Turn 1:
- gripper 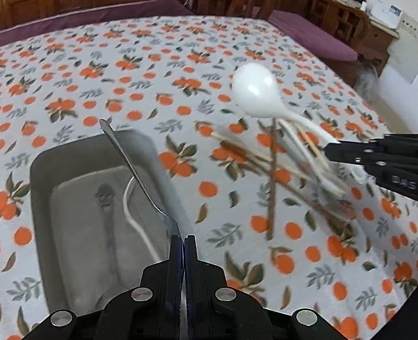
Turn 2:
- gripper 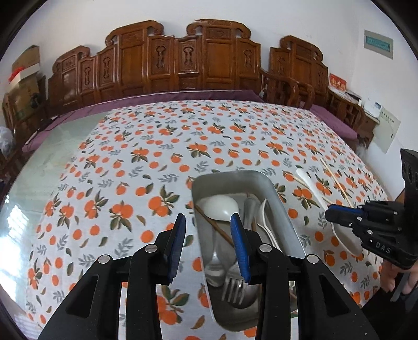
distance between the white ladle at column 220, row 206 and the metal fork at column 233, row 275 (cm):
10
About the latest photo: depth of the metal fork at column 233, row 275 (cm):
18
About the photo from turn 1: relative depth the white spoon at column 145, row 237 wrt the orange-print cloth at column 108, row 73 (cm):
-17
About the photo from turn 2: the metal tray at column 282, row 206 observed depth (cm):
21
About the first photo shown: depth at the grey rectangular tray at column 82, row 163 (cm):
25
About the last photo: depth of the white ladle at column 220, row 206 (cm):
24
